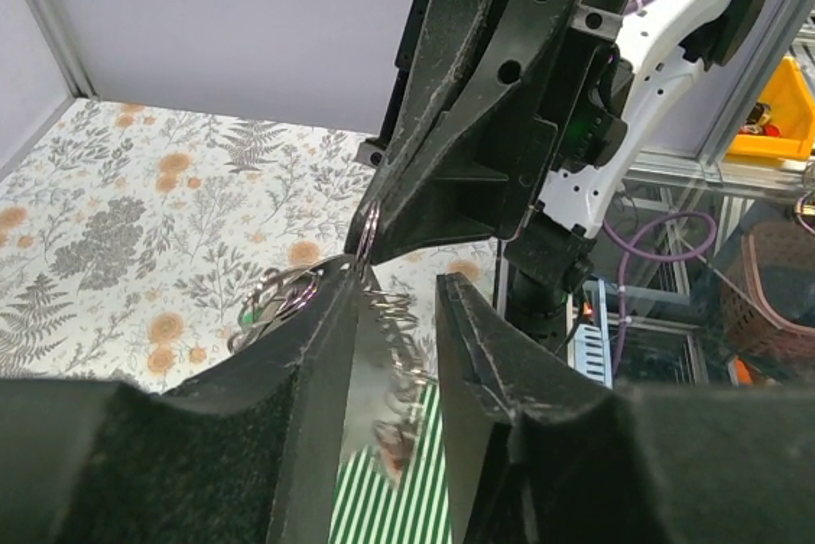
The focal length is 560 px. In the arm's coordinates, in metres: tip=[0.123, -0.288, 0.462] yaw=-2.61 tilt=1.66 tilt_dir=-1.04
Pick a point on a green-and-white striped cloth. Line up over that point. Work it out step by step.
Green-and-white striped cloth: pixel (379, 517)
Going straight down, the gripper lands at: (391, 325)
Offset right in the picture: about -0.009 m
Offset up in the picture: about 0.070 m (measured parallel to the ground, though from here the point appears below the landing spot)
Picture right, in the arm's axes = (cos(yaw), sin(yaw)) = (cos(-2.61), sin(-2.61)) = (-0.862, -0.507)
Picture up, in the arm's axes = (-sin(yaw), cos(yaw)) = (0.507, -0.862)
Move = offset right * picture right + offset up * picture up = -0.009 * (-0.862, -0.507) + 0.070 * (0.507, -0.862) = (0.043, -0.056) m
New position = tip + move = (0.123, -0.288) + (0.043, -0.056) = (0.166, -0.344) m
Distance to move = sqrt(0.043^2 + (-0.056)^2) = 0.071 m
Lined up before moving (within 0.02 m)? 0.071 >= 0.02, so no
